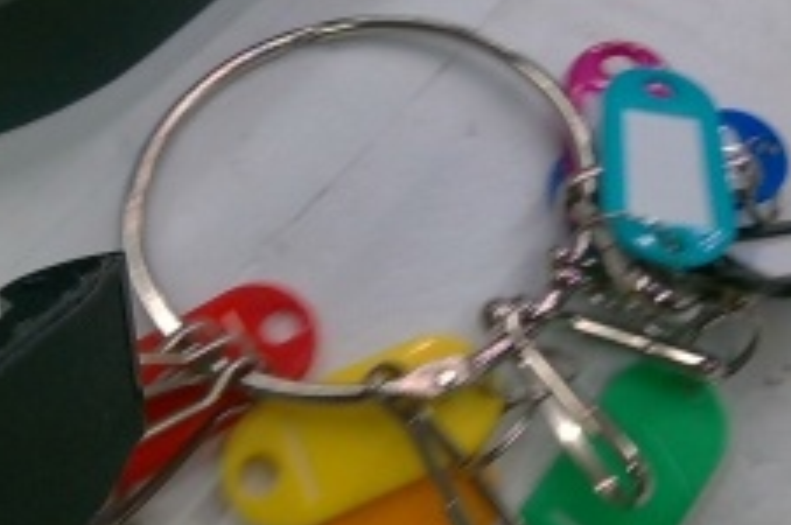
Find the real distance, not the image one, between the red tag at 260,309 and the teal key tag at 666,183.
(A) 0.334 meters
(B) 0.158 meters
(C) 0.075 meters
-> C
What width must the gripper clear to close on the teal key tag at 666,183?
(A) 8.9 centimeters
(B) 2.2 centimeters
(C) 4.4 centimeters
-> B
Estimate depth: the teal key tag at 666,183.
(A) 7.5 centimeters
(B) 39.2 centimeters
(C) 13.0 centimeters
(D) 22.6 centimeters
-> C
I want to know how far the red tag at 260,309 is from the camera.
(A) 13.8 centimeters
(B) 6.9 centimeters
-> A
